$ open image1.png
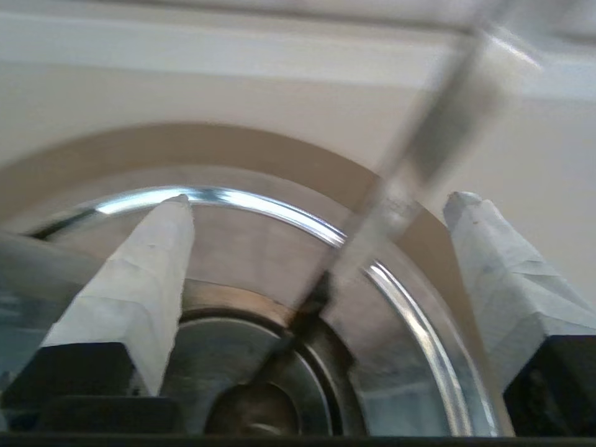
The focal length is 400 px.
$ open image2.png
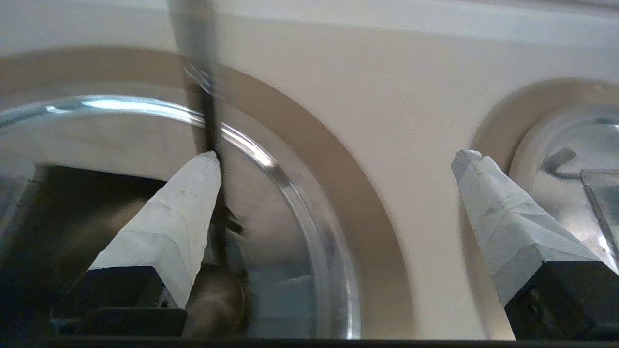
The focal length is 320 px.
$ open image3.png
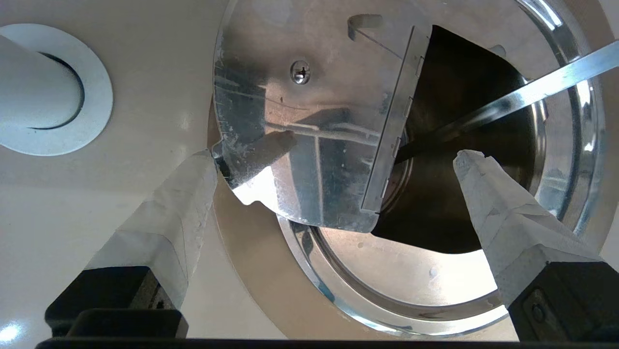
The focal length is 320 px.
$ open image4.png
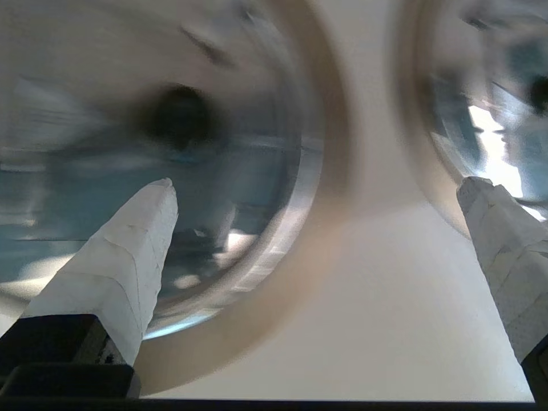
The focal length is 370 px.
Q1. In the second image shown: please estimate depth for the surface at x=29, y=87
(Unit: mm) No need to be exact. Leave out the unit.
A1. 173

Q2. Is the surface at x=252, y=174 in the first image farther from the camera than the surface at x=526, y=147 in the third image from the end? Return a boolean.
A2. false

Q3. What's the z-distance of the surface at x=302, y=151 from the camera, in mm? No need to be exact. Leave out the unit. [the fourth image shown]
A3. 262

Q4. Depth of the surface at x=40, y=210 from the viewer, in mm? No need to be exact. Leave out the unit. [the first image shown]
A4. 170

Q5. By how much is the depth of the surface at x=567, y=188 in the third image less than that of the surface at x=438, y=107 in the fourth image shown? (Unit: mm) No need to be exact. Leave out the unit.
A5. 81

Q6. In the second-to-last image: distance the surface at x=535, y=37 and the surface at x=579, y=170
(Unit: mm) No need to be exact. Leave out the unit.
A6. 95

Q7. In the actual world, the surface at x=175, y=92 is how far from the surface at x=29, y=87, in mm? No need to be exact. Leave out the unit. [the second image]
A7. 77

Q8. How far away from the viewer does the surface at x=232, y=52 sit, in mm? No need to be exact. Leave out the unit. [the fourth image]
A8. 244

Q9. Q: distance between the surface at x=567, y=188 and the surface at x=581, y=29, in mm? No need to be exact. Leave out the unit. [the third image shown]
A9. 104

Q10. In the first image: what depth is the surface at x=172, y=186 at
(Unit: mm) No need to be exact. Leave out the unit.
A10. 185

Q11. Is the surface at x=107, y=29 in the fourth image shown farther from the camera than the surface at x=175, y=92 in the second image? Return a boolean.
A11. true

